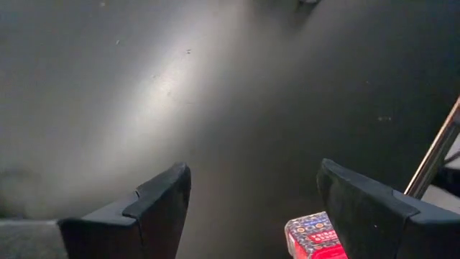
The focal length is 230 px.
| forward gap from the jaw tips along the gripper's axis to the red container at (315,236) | 3.4 in |
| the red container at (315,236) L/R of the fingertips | right |
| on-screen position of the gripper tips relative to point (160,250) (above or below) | above |
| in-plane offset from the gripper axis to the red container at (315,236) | right by 2.9 in / down by 4.9 in |
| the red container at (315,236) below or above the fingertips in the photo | below |
